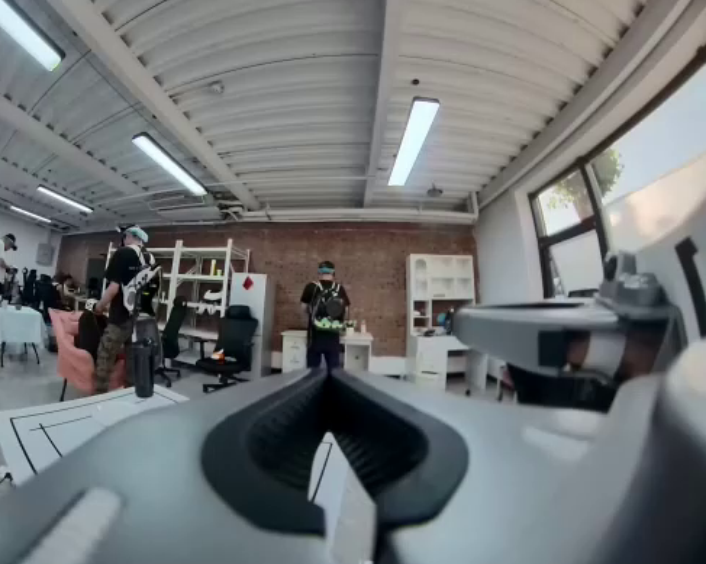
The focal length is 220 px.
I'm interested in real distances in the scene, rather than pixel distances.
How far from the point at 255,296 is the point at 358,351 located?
160.5 cm

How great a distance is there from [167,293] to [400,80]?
4376mm

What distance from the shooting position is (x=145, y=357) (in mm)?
526

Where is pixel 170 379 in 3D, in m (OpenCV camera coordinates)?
(-2.147, 1.243, 2.019)

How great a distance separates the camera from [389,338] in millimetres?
3340

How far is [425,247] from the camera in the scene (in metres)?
3.50

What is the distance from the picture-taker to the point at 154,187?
2.58 meters

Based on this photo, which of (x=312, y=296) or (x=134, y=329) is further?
(x=312, y=296)

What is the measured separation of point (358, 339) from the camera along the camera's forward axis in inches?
107.76

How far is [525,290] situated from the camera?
2.35 metres

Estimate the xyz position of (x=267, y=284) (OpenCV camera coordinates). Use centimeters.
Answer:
(-117.0, 5.3, 286.2)

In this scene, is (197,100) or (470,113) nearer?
(197,100)

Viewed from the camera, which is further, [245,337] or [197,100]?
[245,337]

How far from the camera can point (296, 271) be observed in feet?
11.20

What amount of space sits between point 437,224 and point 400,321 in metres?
1.72

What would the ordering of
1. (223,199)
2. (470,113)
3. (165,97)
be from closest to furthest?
(165,97) → (470,113) → (223,199)

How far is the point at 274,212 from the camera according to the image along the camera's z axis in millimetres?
3098

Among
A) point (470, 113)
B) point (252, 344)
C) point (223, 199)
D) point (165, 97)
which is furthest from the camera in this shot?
point (223, 199)

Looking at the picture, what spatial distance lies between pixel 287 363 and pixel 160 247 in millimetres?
3527

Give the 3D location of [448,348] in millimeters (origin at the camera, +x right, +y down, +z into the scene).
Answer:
(1215, 852, 2683)

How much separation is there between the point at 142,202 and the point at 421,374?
5093 mm

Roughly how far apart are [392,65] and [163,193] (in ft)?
12.29

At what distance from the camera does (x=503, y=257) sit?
2766 millimetres
